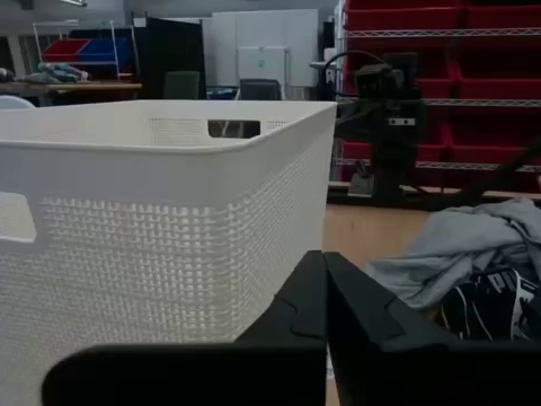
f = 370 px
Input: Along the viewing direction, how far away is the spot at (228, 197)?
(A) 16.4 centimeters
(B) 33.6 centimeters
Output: A
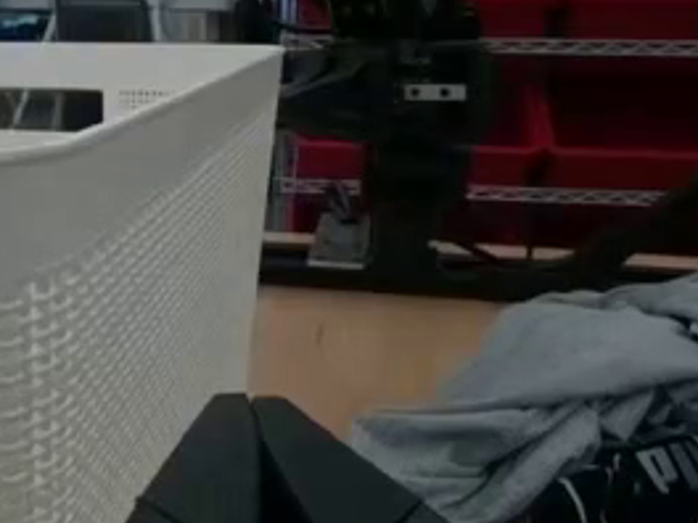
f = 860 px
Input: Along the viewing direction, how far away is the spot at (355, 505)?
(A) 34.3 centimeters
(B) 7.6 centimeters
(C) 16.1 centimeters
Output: B
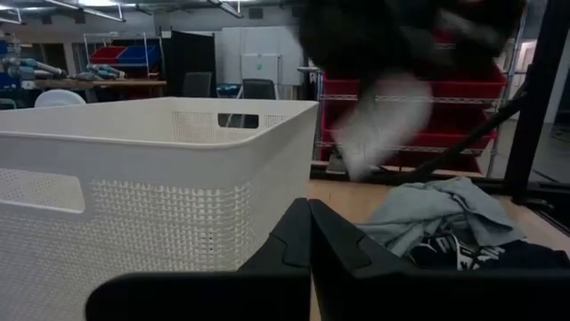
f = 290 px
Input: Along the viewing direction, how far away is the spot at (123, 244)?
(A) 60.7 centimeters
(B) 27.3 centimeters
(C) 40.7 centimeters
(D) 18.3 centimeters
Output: D
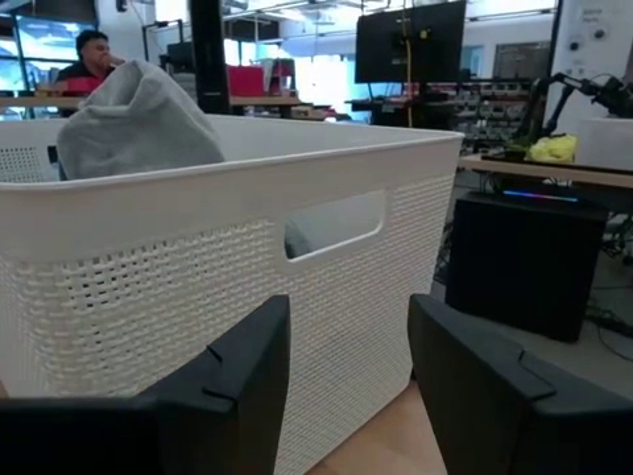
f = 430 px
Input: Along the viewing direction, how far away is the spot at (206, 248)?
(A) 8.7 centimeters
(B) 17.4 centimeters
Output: B
